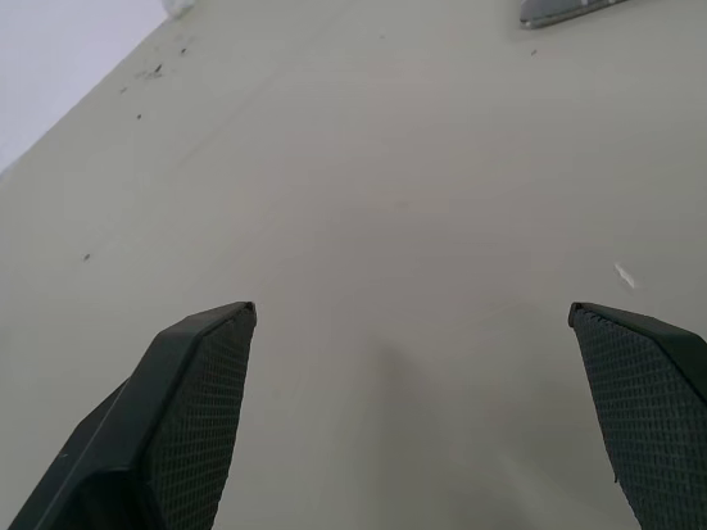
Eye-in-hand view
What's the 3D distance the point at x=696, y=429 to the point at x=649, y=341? 1.4 centimeters
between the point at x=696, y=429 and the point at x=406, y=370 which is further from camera the point at x=406, y=370
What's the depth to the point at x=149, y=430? 5.9 centimeters
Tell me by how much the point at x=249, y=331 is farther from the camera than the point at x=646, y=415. 2.6 centimeters
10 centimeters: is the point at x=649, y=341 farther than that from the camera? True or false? false
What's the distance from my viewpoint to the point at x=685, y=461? 6.5 centimeters
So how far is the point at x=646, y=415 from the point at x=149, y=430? 6.9 centimeters
